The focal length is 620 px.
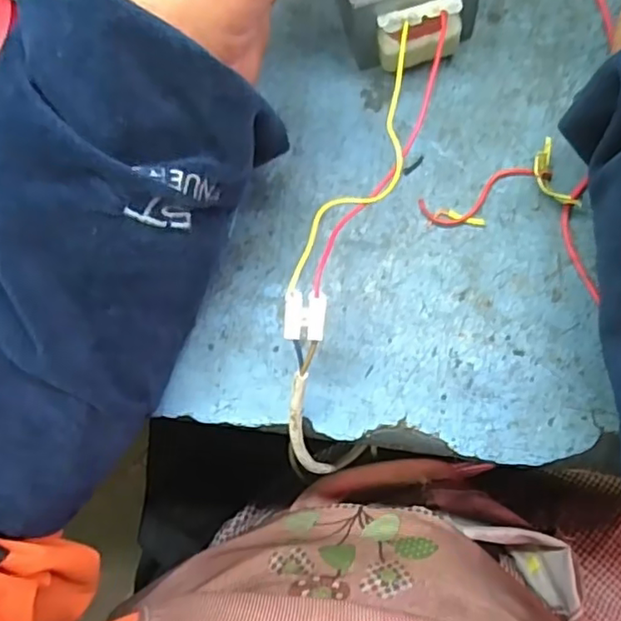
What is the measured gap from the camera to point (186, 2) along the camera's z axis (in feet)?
0.785

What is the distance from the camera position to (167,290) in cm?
28.4

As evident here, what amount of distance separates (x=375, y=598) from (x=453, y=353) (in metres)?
0.140

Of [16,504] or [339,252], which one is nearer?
[16,504]

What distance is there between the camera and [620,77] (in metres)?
0.221

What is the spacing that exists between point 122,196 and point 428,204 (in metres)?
0.160

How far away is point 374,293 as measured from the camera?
33.0 centimetres

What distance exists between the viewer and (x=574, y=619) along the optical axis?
1.425ft

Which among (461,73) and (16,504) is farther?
(461,73)

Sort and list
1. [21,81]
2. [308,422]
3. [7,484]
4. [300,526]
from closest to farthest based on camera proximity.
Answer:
[21,81] < [7,484] < [308,422] < [300,526]

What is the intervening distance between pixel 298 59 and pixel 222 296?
139 mm

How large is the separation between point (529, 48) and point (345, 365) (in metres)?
0.205

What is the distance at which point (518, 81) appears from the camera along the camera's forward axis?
0.340 meters

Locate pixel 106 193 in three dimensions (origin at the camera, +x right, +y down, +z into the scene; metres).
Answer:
(-0.073, -0.042, 0.247)

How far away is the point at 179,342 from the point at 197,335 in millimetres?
18

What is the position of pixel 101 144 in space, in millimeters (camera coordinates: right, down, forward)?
(-73, -59, 243)

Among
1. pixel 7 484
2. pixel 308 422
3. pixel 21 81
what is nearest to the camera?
pixel 21 81

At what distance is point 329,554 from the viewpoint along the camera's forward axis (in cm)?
35.0

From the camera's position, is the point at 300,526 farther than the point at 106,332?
Yes

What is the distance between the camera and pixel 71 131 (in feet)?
0.792

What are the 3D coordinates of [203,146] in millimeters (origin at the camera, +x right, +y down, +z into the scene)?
(-39, -63, 257)

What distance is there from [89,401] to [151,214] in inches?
3.27

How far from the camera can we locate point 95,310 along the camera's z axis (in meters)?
0.261
